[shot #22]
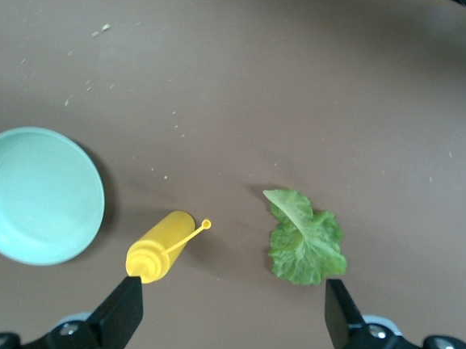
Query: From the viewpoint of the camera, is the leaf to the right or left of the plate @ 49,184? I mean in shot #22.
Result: right
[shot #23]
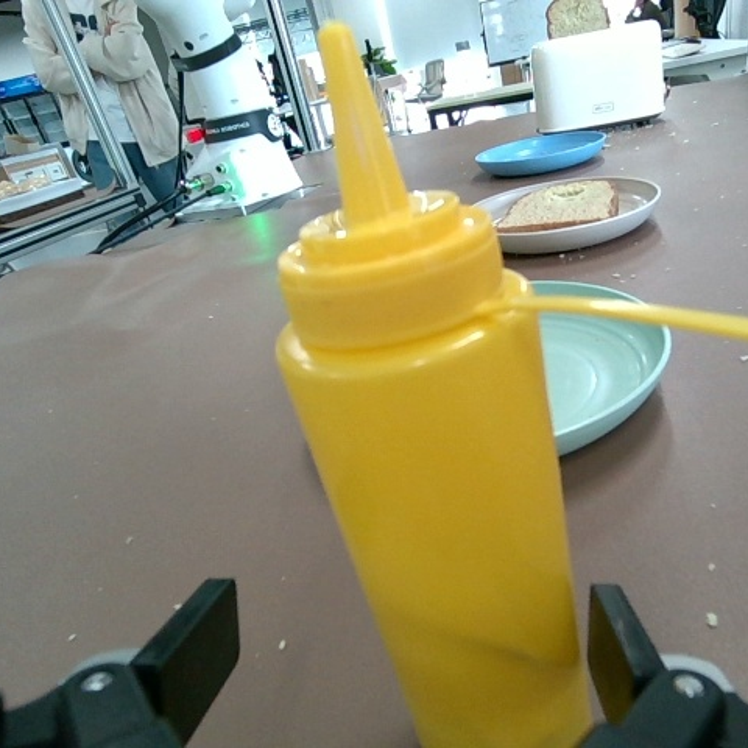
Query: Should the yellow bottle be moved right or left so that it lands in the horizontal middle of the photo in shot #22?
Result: right
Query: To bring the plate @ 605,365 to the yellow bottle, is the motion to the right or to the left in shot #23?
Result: left
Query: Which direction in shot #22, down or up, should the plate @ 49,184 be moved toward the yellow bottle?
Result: down
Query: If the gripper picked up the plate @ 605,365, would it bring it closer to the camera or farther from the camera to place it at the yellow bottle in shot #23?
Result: closer
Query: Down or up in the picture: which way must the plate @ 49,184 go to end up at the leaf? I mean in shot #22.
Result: down
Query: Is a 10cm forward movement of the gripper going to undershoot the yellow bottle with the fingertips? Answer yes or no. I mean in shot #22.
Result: Yes.
